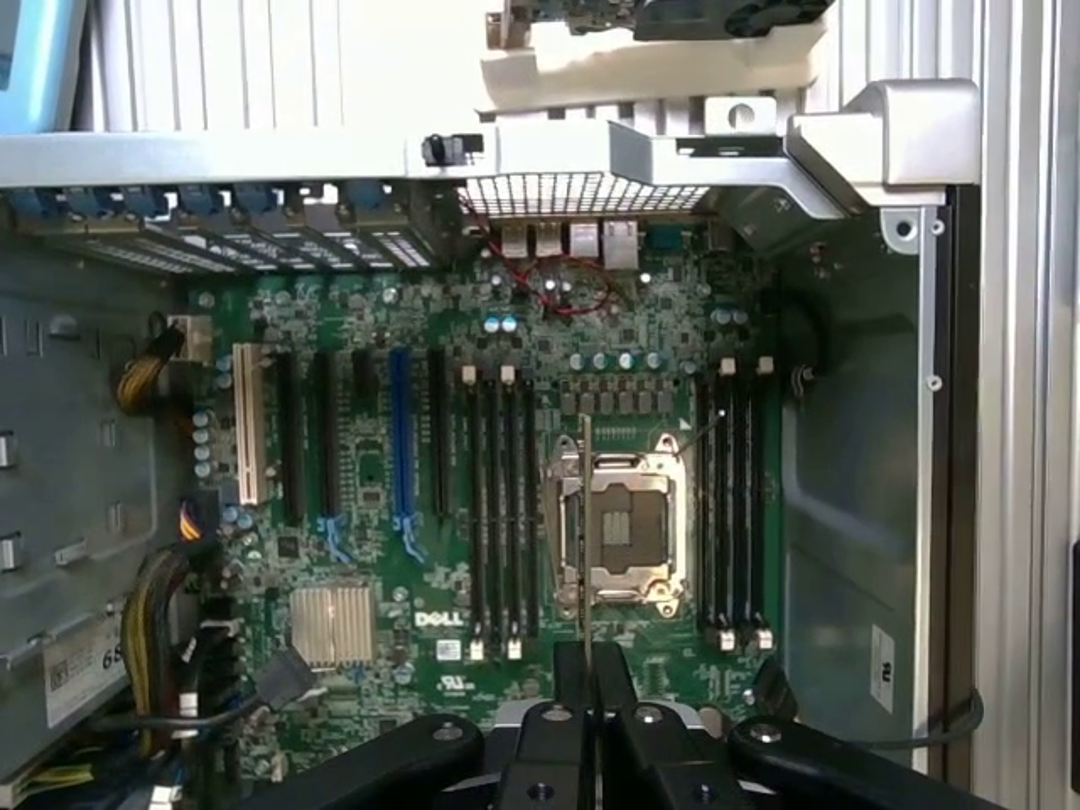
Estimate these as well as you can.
will need to grip the small silver cooling block @ (331, 625), how wide is it
Around 0.046 m
How far away from the viewer does the small silver cooling block @ (331, 625) sit?
Around 0.366 m
